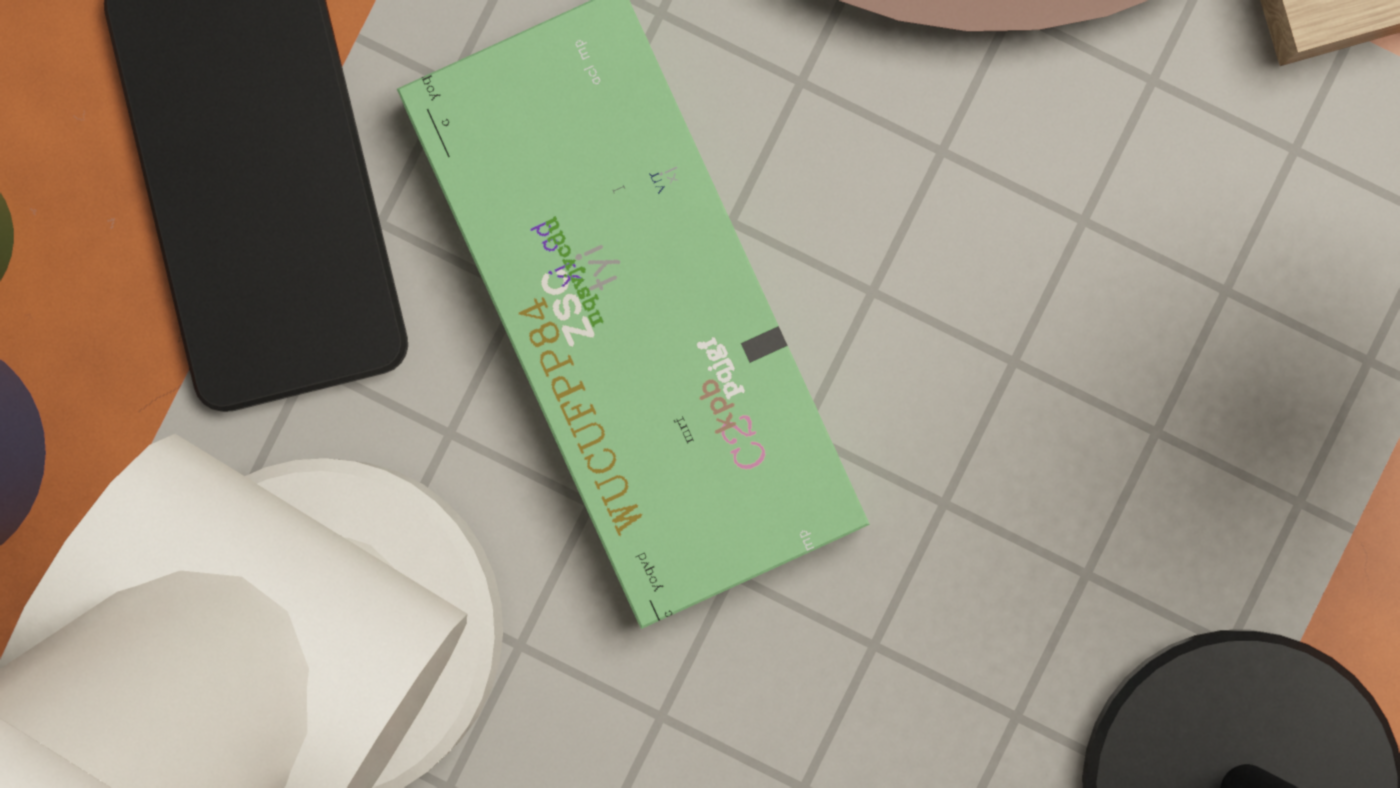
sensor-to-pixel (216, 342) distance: 76.4 centimetres
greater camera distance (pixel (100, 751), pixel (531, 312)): pixel (531, 312)
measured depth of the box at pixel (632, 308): 74.7 centimetres
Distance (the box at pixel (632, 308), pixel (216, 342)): 13.7 centimetres
